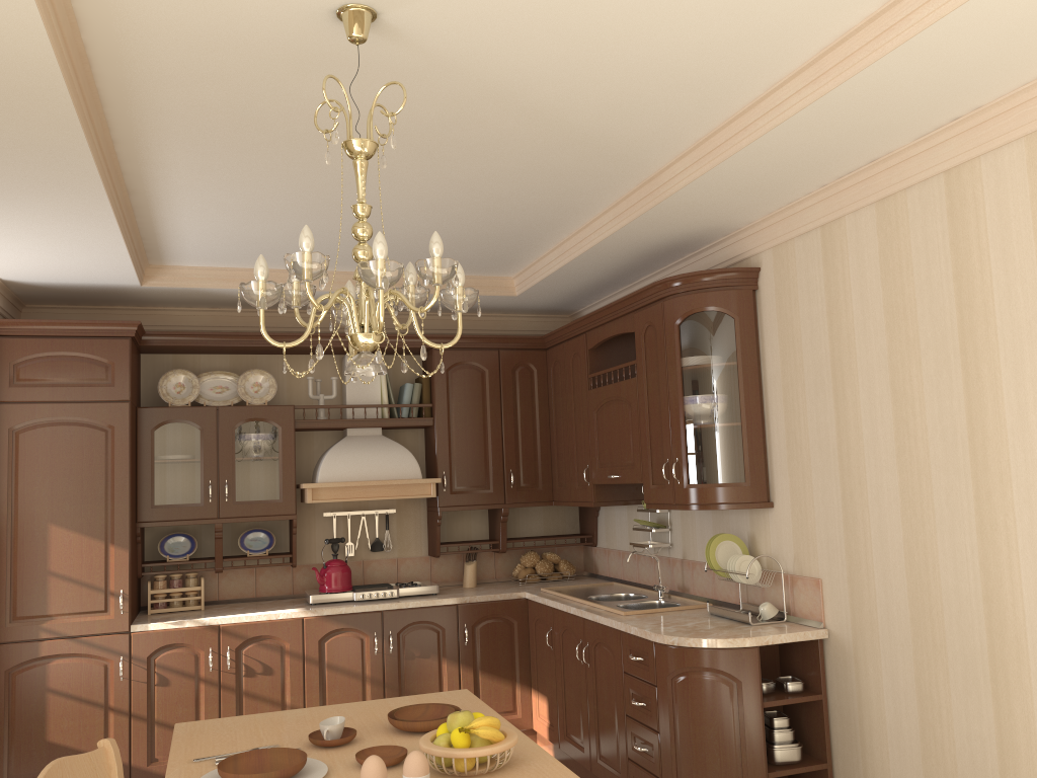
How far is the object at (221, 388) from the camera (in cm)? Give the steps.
Endpoints: (195, 399), (241, 399)
Actual span ~ 25.4 cm
Span in pixels = 241 - 195 = 46 px
Focal length ~ 900 px
Depth = focal length * actual span / span in pixels = 900 * 25.4 / 46 = 497.0 cm
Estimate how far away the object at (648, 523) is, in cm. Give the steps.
Endpoints: (634, 520), (667, 527)
Actual span ~ 17.6 cm
Span in pixels = sqrt((667 - 634)**2 + (527 - 520)**2) = 34 px
Depth = focal length * actual span / span in pixels = 900 * 17.6 / 34 = 465.9 cm
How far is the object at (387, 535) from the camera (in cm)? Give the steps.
Endpoints: (386, 515), (390, 551)
Actual span ~ 21.5 cm
Span in pixels = sqrt((390 - 386)**2 + (551 - 515)**2) = 36 px
Depth = focal length * actual span / span in pixels = 900 * 21.5 / 36 = 537.5 cm
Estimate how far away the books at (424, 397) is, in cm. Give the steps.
Endpoints: (423, 377), (424, 417)
Actual span ~ 24.0 cm
Span in pixels = sqrt((424 - 423)**2 + (417 - 377)**2) = 40 px
Depth = focal length * actual span / span in pixels = 900 * 24.0 / 40 = 540.0 cm
